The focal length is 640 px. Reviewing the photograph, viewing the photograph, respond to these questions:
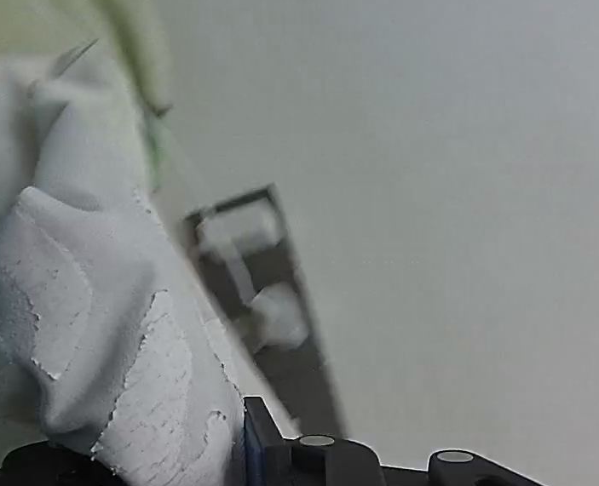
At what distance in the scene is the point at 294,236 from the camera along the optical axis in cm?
60.5

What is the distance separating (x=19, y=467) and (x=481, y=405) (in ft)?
1.63

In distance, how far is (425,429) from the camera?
0.53 m

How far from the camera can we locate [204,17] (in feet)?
2.36

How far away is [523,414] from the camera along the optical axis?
517 millimetres

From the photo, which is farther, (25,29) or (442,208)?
(442,208)

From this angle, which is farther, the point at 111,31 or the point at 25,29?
the point at 111,31

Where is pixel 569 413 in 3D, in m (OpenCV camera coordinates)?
(0.241, 0.144, 0.509)

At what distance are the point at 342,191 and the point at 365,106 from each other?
0.10 metres

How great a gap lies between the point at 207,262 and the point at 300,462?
1.633 feet

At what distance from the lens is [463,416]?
52.6 cm

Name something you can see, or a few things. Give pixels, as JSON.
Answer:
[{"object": "white garment", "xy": [65, 300]}]

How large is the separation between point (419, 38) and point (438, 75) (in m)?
0.05

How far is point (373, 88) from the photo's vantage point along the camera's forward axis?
64.4 centimetres

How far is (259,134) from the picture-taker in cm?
65.1

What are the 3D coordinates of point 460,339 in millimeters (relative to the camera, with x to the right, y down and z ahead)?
(144, 83, 548)

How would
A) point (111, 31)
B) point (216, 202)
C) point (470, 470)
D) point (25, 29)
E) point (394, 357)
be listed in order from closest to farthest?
point (470, 470), point (25, 29), point (111, 31), point (394, 357), point (216, 202)

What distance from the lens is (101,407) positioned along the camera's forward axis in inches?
3.68
